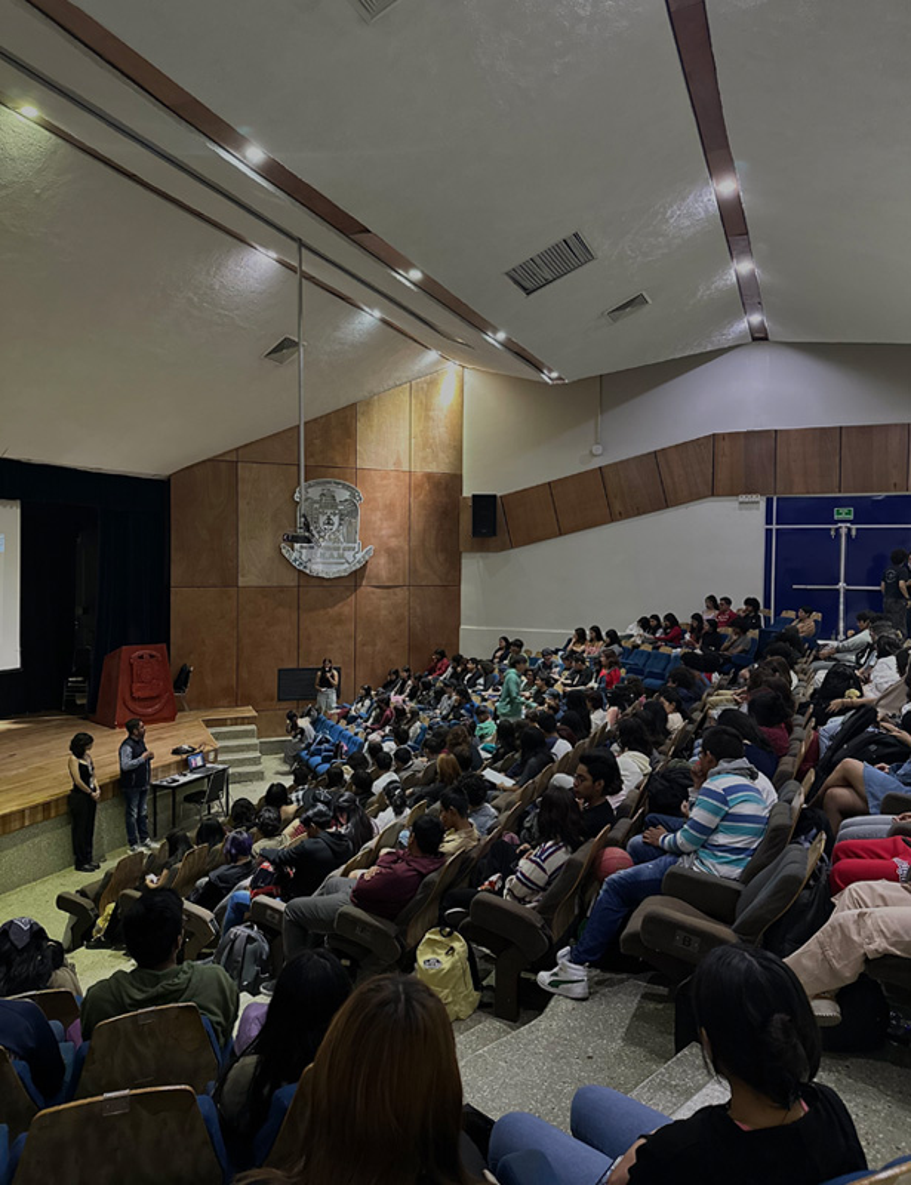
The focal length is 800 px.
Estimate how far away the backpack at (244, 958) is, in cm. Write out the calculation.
Opposite edges: (247, 922), (247, 993)
Physical size: about 34.4 cm
Size in the image = 993 - 922 = 71 px
Depth = focal length * physical size / size in the image = 800 * 34.4 / 71 = 387.6 cm
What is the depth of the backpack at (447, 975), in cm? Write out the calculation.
Opposite edges: (423, 937), (477, 1007)
Physical size: about 36.7 cm
Size in the image = sqrt((477 - 423)^2 + (1007 - 937)^2) = 88 px
Depth = focal length * physical size / size in the image = 800 * 36.7 / 88 = 333.6 cm
